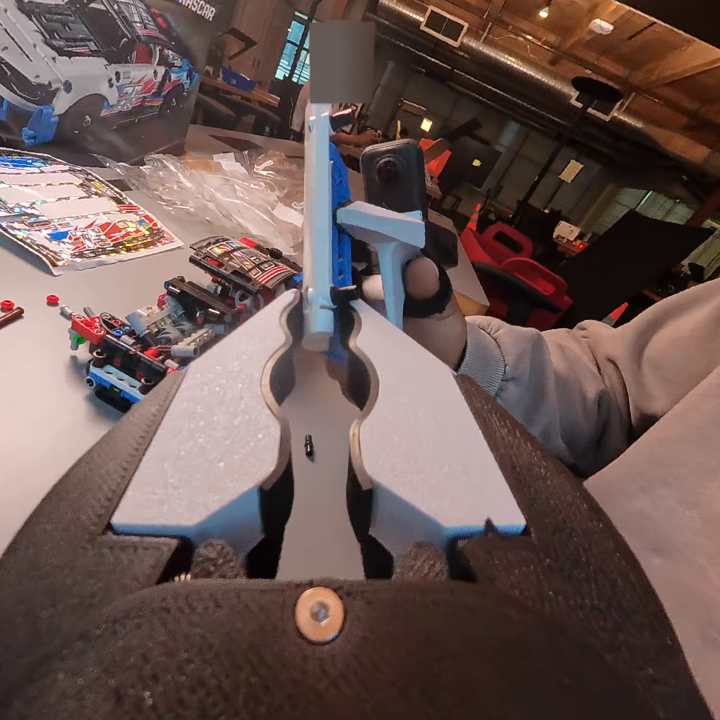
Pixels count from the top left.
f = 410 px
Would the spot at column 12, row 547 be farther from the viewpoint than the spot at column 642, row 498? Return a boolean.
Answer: False
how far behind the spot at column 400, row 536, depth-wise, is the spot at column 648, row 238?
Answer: 45.5 inches.
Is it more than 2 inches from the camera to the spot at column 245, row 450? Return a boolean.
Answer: True
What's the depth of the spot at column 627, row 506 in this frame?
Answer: 11.3 inches.
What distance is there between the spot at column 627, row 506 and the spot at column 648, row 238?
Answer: 47.9 inches.
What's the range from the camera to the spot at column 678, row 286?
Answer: 173.5 inches.
